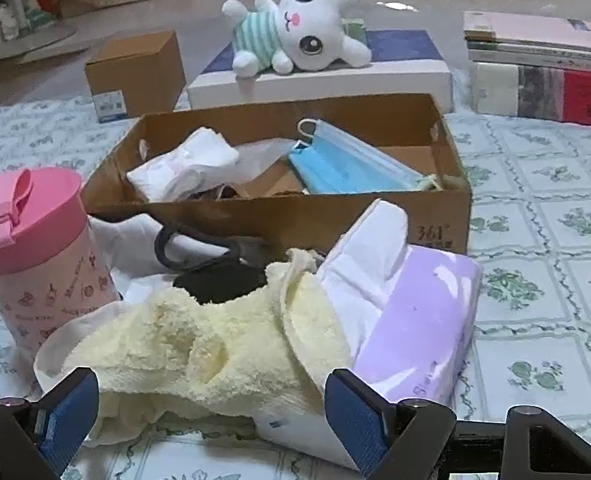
Need the farther of pixel 74,9 and the yellow towel at 214,354 from the camera.
Answer:
pixel 74,9
Pixel 183,277 closer than 49 cm to the lens? True or false?
Answer:
True
which one is more distant pixel 385,251 or pixel 561,469
Answer:
pixel 385,251
